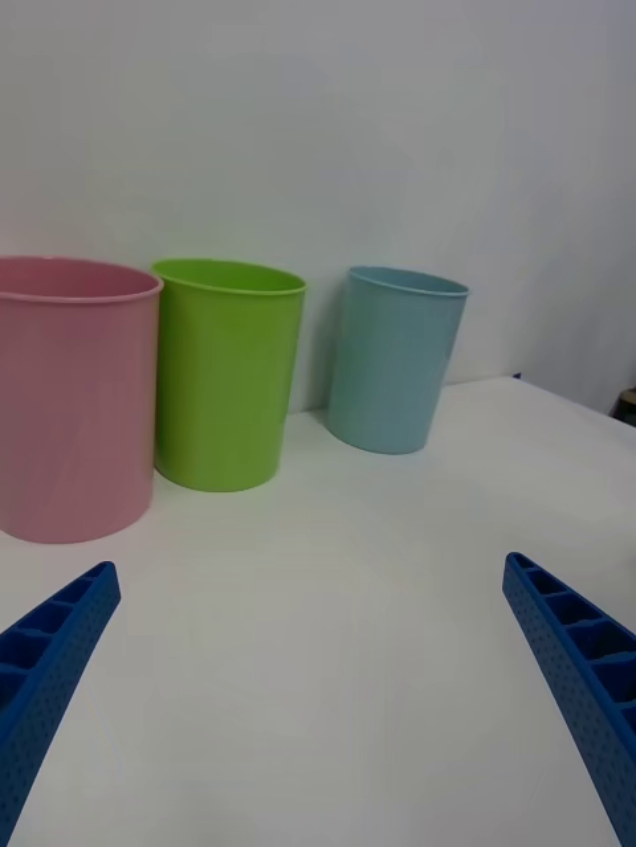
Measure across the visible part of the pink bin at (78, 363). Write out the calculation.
True span ~ 25.5 cm
Edges: (81, 261), (81, 540)
Apparent span = 540 - 261 = 279 px
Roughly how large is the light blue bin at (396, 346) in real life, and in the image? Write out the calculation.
True span ~ 25.5 cm
Edges: (367, 449), (412, 271)
Apparent span = sqrt((412 - 367)**2 + (449 - 271)**2) = 184 px
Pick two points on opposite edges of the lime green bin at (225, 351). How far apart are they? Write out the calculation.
True span ~ 25.0 cm
Edges: (229, 262), (229, 490)
Apparent span = 490 - 262 = 228 px
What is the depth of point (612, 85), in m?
0.84
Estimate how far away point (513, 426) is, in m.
0.81
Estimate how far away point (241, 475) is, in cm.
54.9
